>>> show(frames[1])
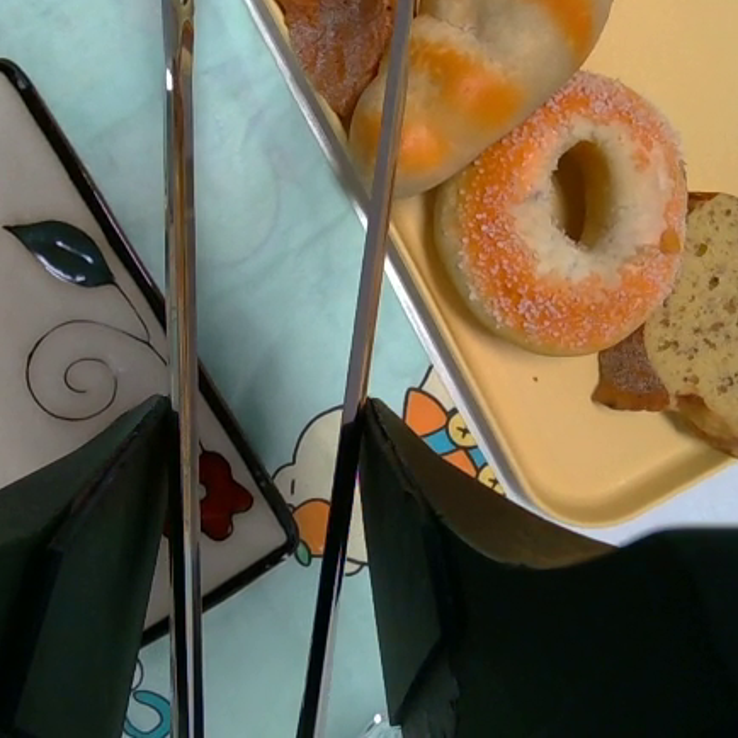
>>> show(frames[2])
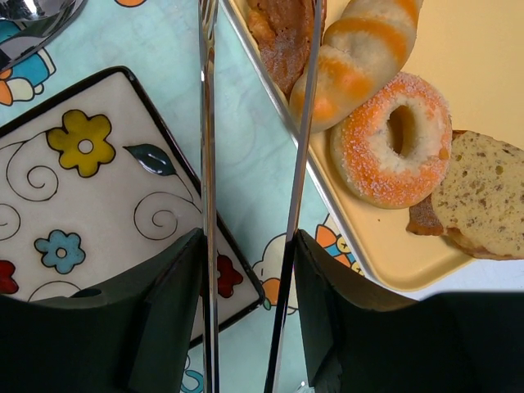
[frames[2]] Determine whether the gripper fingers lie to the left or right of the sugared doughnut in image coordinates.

left

